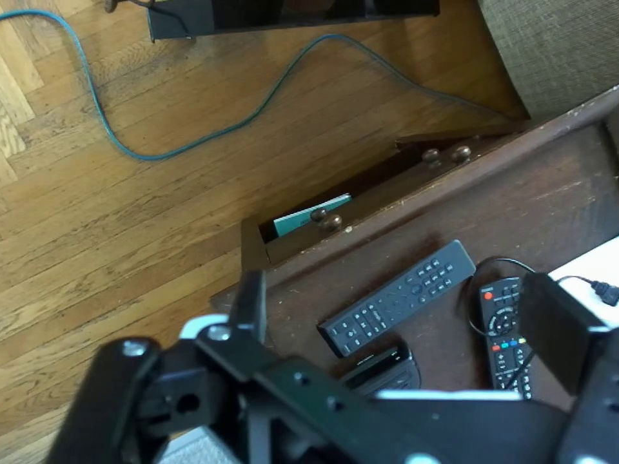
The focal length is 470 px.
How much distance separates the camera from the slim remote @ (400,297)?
It's roughly 51 cm from the lens.

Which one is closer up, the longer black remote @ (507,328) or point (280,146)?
The longer black remote @ (507,328), I think.

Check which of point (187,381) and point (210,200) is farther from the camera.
Point (210,200) is the farther one.

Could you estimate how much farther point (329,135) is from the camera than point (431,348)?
Just about 61 cm.

